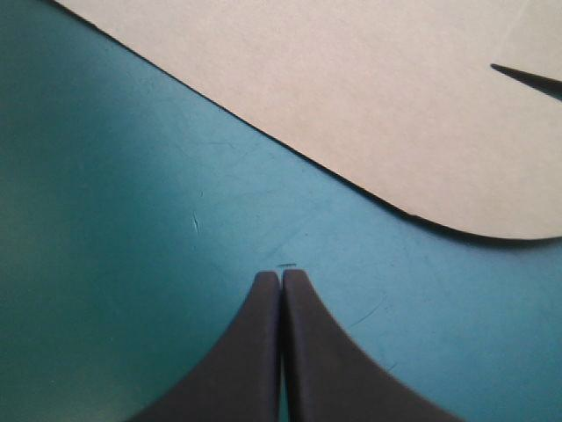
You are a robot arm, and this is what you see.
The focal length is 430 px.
How far from the camera would you say the surface at (434, 185) is?
[A] 9.0 inches
[B] 15.0 inches
-> A
Say the depth of the surface at (360, 293).
[A] 8.4 inches
[B] 5.4 inches
-> A
What's the z-distance of the surface at (188, 255) from the camera?
[A] 2.5 inches
[B] 5.8 inches
[C] 3.8 inches
[D] 8.7 inches
-> D
Need depth of the surface at (414, 12) from the camera.
[A] 3.8 inches
[B] 10.4 inches
[C] 6.3 inches
-> B
what depth is the surface at (127, 112) at
[A] 7.0 inches
[B] 9.9 inches
[C] 13.8 inches
-> B
How far away does the surface at (407, 328) sit from the point where this was shot?
[A] 12.2 inches
[B] 8.1 inches
-> B
What's the distance from my viewpoint to the surface at (55, 360)?
[A] 4.1 inches
[B] 2.0 inches
[C] 8.2 inches
[D] 1.0 inches
-> C
